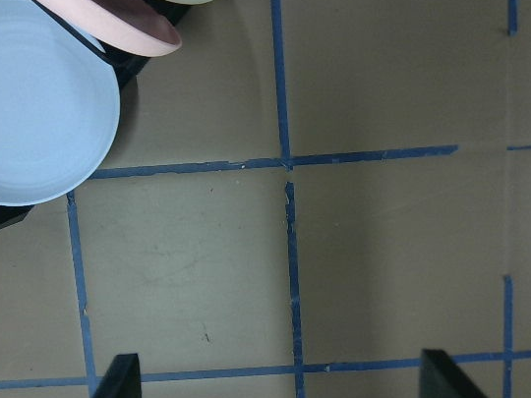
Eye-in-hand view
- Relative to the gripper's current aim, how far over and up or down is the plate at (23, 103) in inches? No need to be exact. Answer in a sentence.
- Pointing the fingers straight at the plate at (23, 103) calls for a shift of 9 inches to the left and 5 inches up.
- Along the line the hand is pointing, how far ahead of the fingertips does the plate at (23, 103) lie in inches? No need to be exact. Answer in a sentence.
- The approach depth from the fingertips to the plate at (23, 103) is about 13 inches.
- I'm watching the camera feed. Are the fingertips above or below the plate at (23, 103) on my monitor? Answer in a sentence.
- In the 2D image, the fingertips are below the plate at (23, 103).
